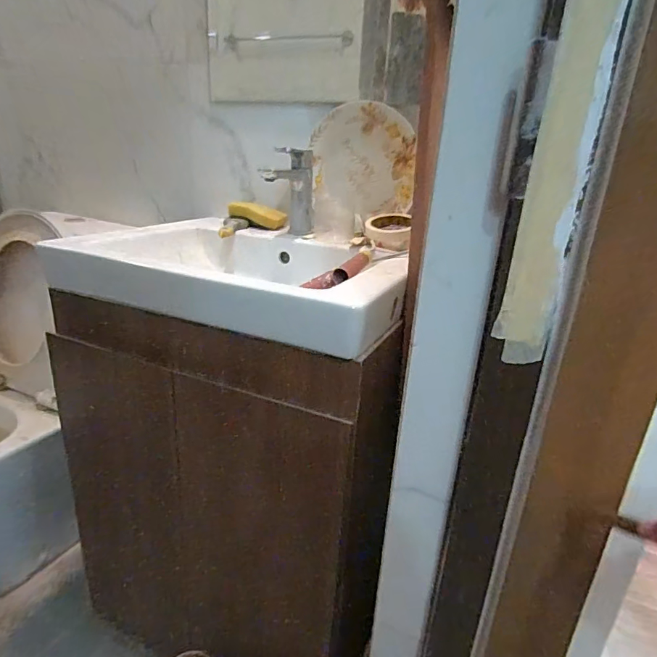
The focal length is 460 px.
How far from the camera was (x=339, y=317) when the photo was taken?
0.537m

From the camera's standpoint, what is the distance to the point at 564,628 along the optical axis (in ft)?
1.170

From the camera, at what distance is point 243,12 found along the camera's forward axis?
7.514 ft

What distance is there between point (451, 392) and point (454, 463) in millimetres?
63

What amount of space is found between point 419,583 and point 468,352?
0.240m

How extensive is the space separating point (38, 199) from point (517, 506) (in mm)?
1579

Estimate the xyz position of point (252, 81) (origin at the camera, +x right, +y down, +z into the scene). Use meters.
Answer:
(-0.410, -1.335, 2.506)

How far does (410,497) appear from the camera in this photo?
401mm

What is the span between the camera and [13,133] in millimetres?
1360

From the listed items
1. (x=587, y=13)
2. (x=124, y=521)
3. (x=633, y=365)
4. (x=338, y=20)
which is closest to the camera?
(x=587, y=13)

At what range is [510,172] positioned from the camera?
0.943 ft

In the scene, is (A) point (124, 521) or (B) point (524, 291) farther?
(A) point (124, 521)

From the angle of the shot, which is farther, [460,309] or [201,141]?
[201,141]

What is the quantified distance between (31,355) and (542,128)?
1201 mm

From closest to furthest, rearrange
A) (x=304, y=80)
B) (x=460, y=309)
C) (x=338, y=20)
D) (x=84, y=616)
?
(x=460, y=309) < (x=84, y=616) < (x=338, y=20) < (x=304, y=80)

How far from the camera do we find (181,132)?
1.095 meters

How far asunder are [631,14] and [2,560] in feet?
4.862

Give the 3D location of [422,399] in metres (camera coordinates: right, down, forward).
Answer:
(0.075, 0.057, 0.371)

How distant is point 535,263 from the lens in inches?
11.48

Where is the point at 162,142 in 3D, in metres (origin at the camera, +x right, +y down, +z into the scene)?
(-0.400, -0.450, 1.120)

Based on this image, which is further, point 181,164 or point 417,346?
point 181,164

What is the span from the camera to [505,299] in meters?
0.306

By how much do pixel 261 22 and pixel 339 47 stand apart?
0.418m
